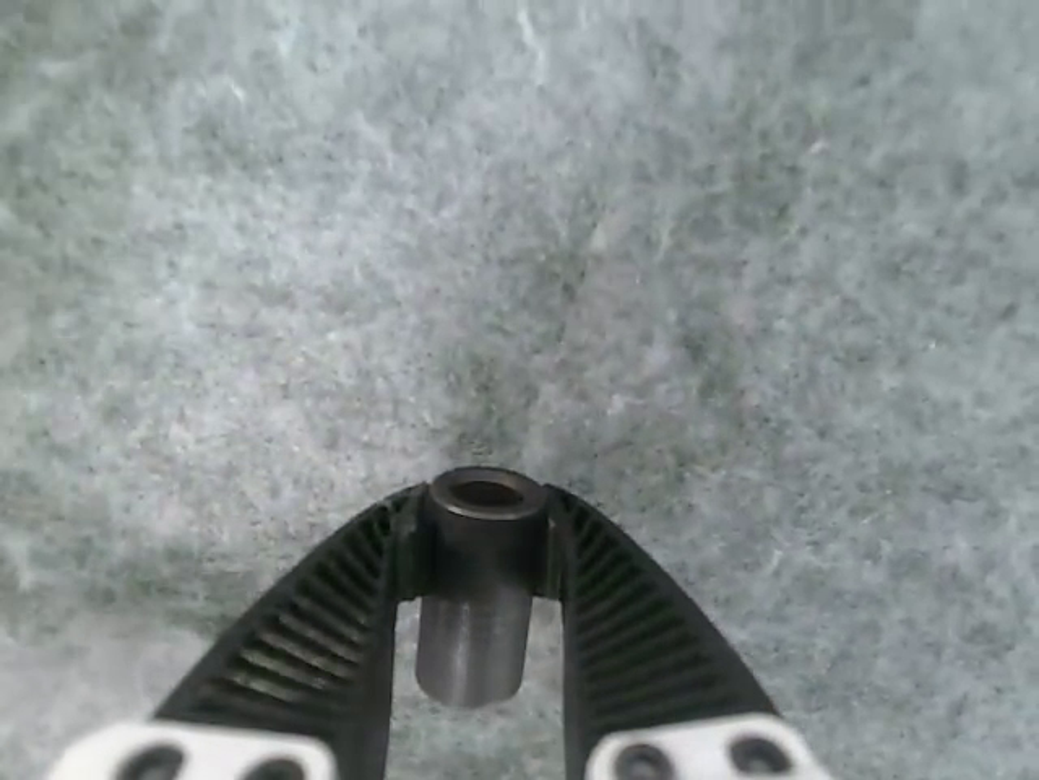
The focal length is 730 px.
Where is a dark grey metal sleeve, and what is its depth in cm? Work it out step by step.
Location: (484, 512)
Edges: (478, 706), (485, 469)
Apparent size = √((485 - 478)² + (706 - 469)²) = 237 px
Real size ≈ 3.9 cm
Depth = focal length · real size / apparent size = 730 · 3.9 / 237 = 12.0 cm
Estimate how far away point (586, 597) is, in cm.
10.0
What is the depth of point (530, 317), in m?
0.130
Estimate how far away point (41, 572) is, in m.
0.138
